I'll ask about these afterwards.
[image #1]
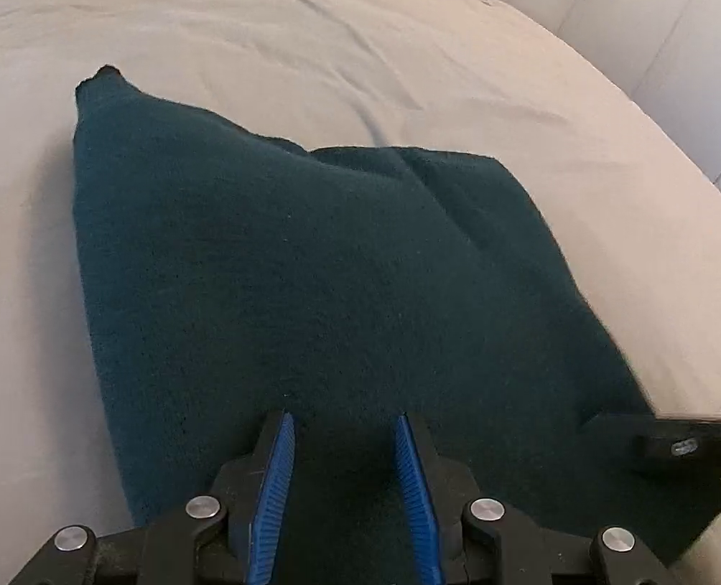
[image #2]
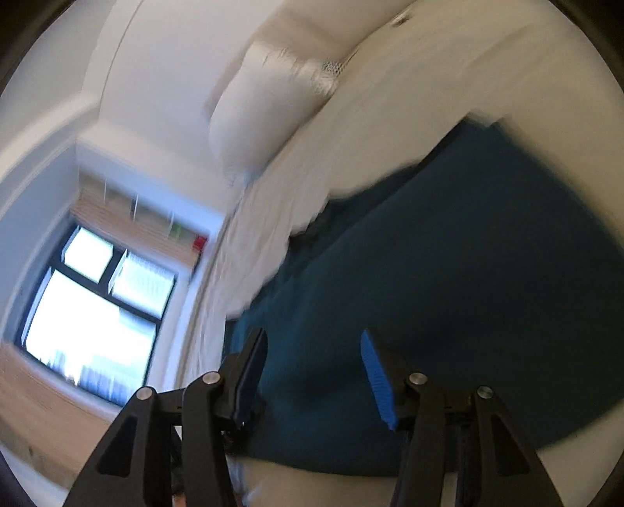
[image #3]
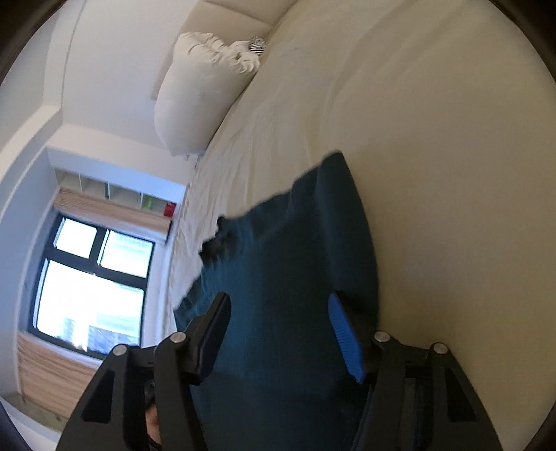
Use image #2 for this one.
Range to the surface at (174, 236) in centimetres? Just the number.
225.7
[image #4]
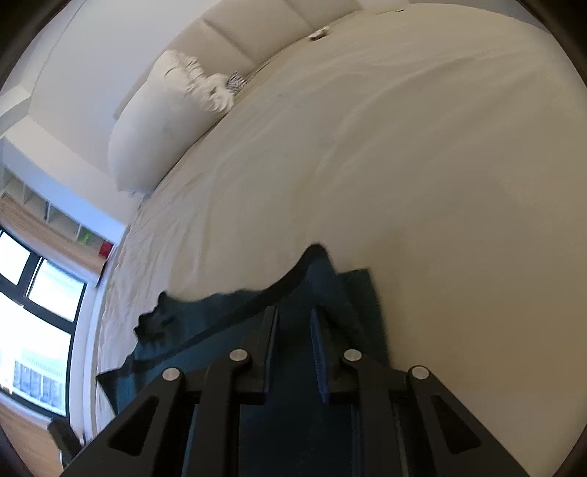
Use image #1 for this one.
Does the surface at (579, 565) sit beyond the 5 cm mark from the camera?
yes
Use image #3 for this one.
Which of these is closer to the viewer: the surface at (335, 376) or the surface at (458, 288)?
surface at (458, 288)
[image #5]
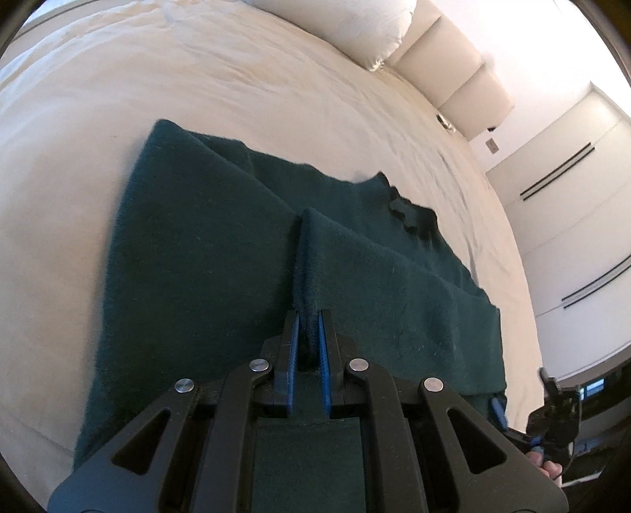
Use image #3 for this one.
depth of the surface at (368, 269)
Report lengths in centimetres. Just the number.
11.1
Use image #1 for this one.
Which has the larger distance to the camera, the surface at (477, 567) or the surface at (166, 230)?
surface at (166, 230)
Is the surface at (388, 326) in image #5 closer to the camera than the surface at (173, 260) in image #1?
no
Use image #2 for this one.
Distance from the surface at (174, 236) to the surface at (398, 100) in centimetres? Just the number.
251.0
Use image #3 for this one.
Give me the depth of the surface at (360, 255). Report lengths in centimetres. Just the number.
11.6
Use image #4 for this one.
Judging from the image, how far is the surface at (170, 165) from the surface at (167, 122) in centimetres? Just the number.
25.4
